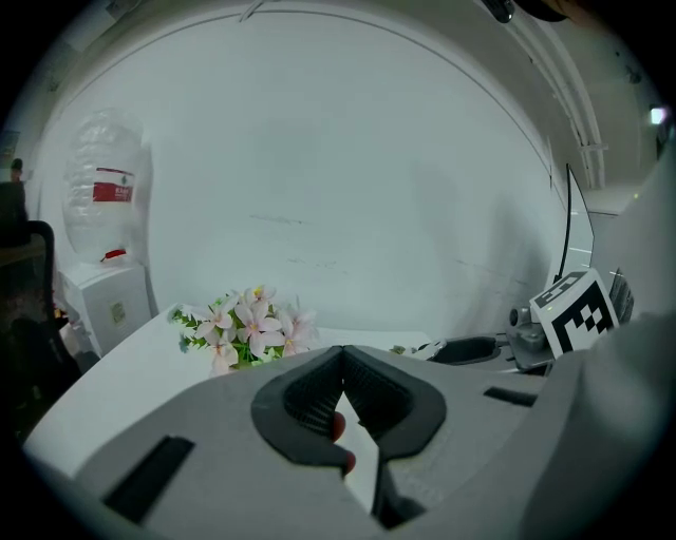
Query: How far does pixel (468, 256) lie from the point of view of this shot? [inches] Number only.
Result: 23.2
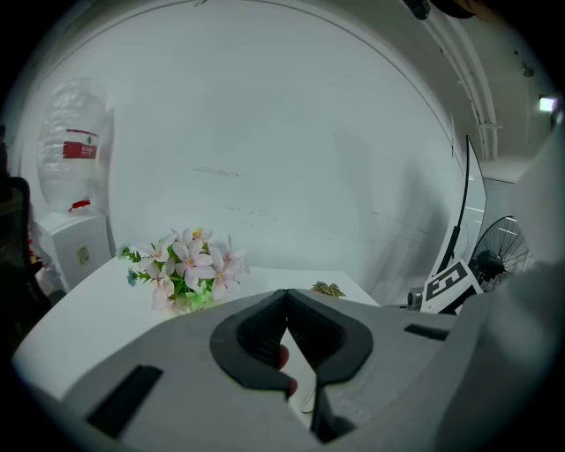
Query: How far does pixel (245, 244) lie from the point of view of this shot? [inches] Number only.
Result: 19.4
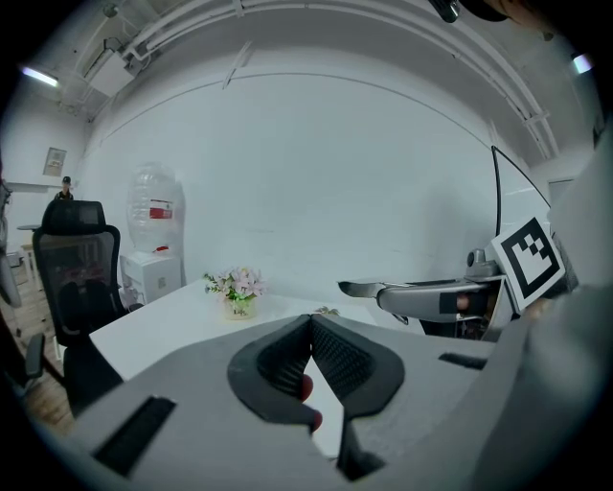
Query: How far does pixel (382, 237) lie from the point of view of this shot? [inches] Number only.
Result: 27.6
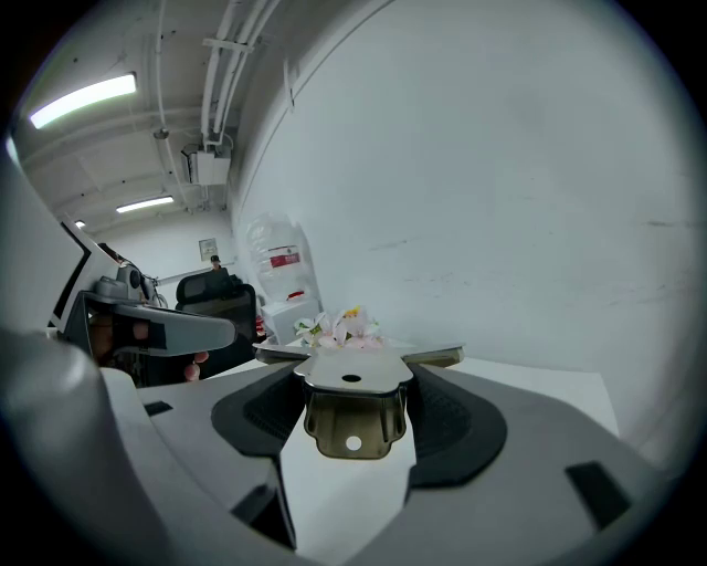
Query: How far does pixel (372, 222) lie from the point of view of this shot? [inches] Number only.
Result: 21.6
